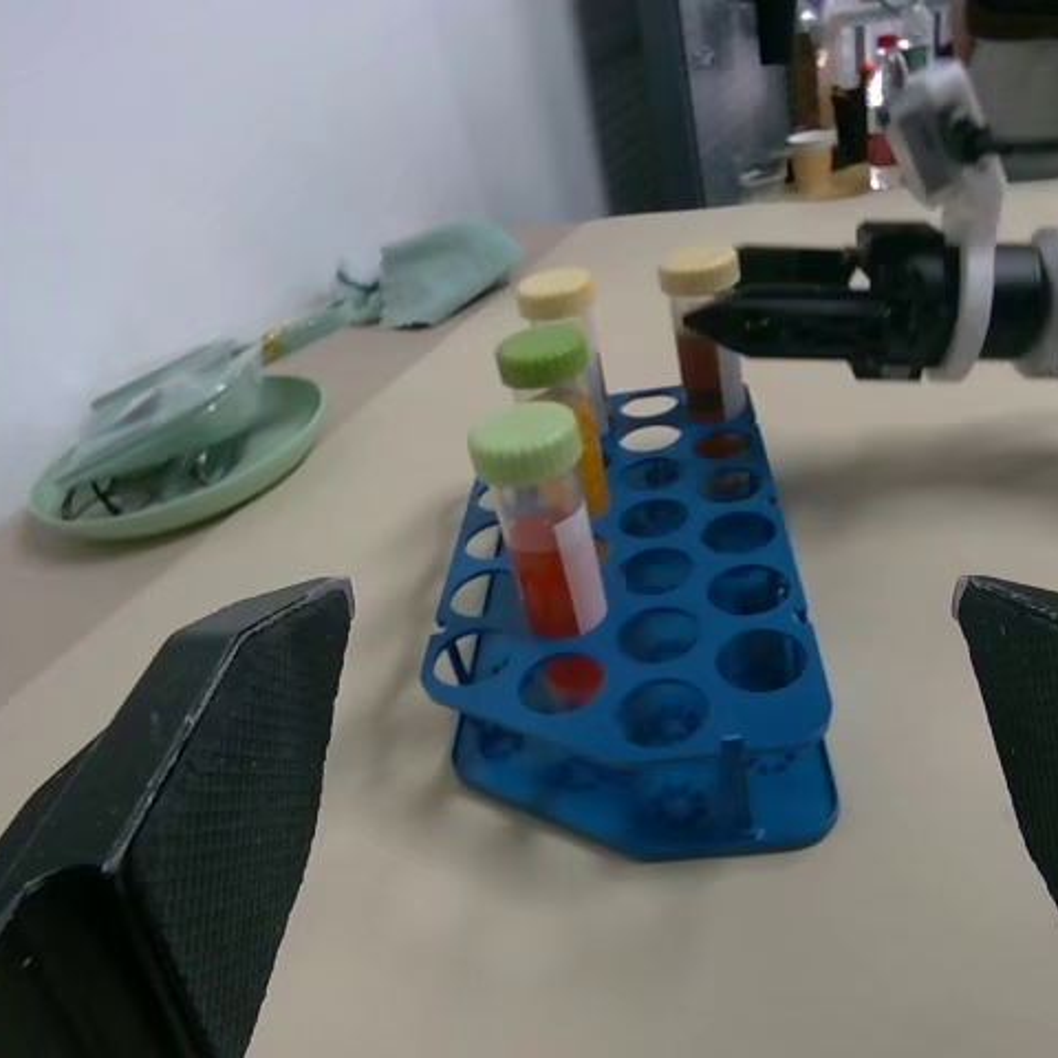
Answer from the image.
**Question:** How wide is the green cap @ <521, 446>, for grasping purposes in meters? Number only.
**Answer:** 0.032

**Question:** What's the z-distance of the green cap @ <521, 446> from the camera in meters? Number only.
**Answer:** 0.252

